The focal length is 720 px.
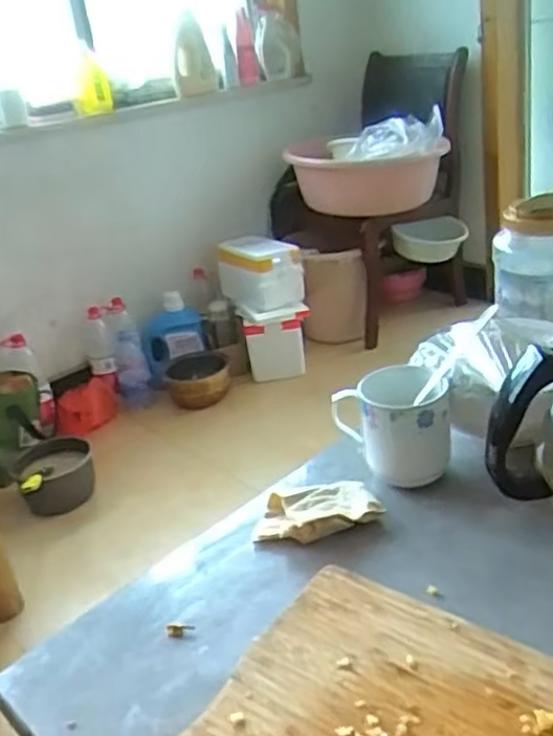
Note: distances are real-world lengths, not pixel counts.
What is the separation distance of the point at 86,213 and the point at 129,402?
1.800 ft

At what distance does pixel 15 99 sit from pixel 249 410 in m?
0.98

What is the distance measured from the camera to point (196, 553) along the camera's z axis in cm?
61.0

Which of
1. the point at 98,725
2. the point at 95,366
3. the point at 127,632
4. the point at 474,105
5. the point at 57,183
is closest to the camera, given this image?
the point at 98,725

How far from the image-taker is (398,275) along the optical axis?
2.42 m

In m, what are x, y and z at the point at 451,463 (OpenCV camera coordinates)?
(0.163, 0.088, 0.662)

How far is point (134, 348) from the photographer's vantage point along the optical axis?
2106mm

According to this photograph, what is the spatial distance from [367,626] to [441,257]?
6.276 ft

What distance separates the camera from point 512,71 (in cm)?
228.7

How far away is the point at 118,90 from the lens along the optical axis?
2042 millimetres

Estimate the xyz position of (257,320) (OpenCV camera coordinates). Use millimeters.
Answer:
(-54, -135, 2035)

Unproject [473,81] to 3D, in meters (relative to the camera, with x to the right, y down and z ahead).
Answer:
(0.676, -0.983, 2.371)

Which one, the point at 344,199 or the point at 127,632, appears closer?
the point at 127,632

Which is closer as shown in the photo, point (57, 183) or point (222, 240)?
point (57, 183)

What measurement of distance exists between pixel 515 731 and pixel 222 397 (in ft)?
5.59

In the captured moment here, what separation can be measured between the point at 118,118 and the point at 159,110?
15.5cm

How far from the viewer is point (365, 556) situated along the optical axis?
577 mm

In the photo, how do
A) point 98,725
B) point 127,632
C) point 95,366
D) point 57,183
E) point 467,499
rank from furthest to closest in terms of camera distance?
point 95,366
point 57,183
point 467,499
point 127,632
point 98,725

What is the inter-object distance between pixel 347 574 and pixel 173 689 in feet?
0.46

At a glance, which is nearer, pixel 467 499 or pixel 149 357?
pixel 467 499

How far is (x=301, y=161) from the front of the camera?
2.08 metres

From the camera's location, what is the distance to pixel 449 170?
221.6cm

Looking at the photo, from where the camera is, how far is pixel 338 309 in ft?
7.42
